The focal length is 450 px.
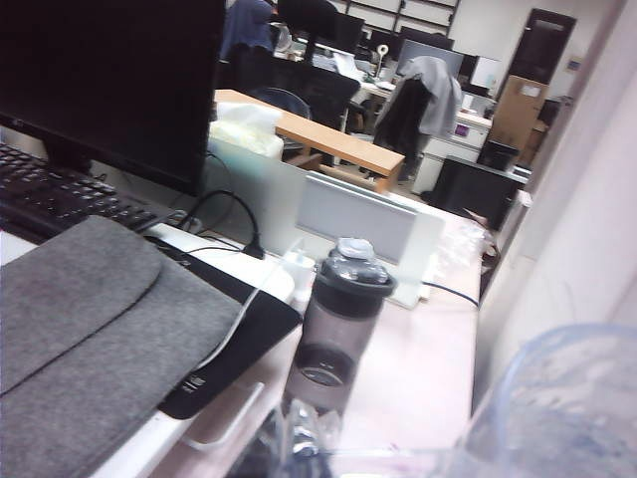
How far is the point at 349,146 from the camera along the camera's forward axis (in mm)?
1043

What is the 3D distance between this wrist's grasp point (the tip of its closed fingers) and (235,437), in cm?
39.1

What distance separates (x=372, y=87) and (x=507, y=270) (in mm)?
3988

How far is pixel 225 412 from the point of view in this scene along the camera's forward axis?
465 mm

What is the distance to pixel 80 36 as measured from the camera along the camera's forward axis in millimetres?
536

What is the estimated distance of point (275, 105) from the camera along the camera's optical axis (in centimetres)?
162.5

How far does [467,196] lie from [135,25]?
391.5cm

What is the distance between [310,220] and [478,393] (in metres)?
0.377

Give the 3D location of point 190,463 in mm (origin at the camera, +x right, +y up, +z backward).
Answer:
(-123, -201, -410)

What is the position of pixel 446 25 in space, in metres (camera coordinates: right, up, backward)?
(1.344, 2.422, -5.114)

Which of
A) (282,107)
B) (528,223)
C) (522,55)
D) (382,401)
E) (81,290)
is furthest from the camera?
(522,55)

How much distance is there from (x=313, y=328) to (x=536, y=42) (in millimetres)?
5487

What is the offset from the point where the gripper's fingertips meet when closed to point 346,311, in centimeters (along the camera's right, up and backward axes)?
(2.7, -2.5, -30.8)

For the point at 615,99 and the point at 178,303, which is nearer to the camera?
the point at 178,303

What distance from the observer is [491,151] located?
13.837 feet

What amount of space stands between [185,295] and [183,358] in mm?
89

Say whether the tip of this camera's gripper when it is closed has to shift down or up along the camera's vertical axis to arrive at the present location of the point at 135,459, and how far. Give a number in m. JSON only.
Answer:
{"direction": "down", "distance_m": 0.125}

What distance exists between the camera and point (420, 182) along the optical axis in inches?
177.21

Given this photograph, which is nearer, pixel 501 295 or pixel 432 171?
pixel 501 295

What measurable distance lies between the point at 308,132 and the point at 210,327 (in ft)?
2.228

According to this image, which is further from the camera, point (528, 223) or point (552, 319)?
point (528, 223)

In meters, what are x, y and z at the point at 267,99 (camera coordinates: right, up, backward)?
(-0.218, 0.516, -1.649)

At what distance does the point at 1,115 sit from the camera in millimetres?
617

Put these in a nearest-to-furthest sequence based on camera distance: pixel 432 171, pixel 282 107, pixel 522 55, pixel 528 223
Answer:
pixel 528 223
pixel 282 107
pixel 432 171
pixel 522 55

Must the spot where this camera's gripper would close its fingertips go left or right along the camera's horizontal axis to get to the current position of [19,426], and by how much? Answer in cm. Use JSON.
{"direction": "left", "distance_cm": 21.0}

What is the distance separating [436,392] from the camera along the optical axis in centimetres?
57.8

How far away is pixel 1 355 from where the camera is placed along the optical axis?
369 millimetres
